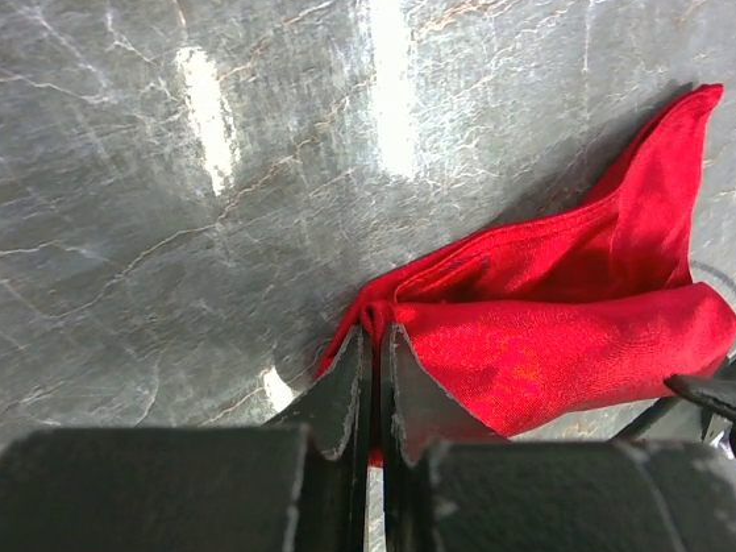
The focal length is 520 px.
Q: The spot at pixel (x=182, y=166) vs the spot at pixel (x=487, y=200): is the first one nearer the camera?
Options: Yes | No
A: Yes
Q: More than 11in between the camera and the spot at pixel (x=470, y=307)?
Options: No | Yes
A: No
Q: Let me know the depth of the spot at pixel (x=631, y=308).
Options: 8.1in | 5.4in
A: 8.1in
Q: Measure the spot at pixel (x=470, y=307) to the spot at pixel (x=631, y=308), straight line.
Options: 13.9in | 8.6in | 5.3in | 3.3in
A: 3.3in
Q: What's the distance from my viewpoint to the spot at pixel (x=8, y=502)?
A: 1.3in
Q: Range to the spot at pixel (x=339, y=117)?
Options: 1.6in | 2.8in | 0.9in | 4.9in
A: 4.9in
Q: Give an estimate of the distance between the spot at pixel (x=182, y=166) and the spot at pixel (x=339, y=117).
Options: 1.5in | 0.7in | 3.2in
A: 1.5in
Q: Give the depth of the spot at pixel (x=661, y=256) relative to the camera.
Options: 3.4in | 2.1in | 9.0in | 5.5in
A: 9.0in
